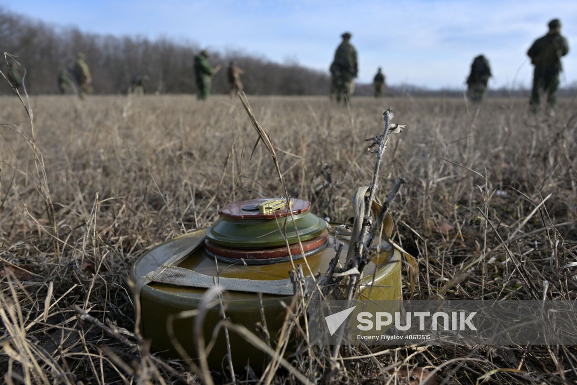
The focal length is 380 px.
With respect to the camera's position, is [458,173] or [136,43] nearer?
[458,173]

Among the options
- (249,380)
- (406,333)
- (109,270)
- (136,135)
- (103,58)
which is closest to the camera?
(249,380)

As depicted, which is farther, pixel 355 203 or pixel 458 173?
pixel 458 173

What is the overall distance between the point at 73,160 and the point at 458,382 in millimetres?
3590

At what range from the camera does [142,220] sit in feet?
6.93

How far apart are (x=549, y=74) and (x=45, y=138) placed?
9031 millimetres

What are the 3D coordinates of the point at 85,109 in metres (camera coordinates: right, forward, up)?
(-3.02, 5.64, 1.24)

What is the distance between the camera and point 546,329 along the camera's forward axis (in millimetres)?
1195

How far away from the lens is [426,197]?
6.78 feet

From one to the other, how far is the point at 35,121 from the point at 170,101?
361cm

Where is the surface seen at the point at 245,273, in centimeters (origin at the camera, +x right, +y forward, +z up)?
(-14, 123, -26)

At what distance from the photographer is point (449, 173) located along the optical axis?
272 cm

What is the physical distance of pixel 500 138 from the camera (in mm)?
3197

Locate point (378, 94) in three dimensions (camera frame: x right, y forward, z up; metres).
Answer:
(2.69, 11.30, 2.92)

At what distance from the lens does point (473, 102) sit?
8570mm

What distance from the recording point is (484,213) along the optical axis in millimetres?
1227

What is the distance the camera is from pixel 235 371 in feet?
3.50

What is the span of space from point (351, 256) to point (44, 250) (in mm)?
1698

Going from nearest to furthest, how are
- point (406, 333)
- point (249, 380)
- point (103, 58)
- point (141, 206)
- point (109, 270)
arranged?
point (249, 380)
point (406, 333)
point (109, 270)
point (141, 206)
point (103, 58)

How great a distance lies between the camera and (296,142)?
3.10 meters

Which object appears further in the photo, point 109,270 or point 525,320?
point 109,270

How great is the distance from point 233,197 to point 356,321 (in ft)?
4.51

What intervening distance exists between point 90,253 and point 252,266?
0.94 m
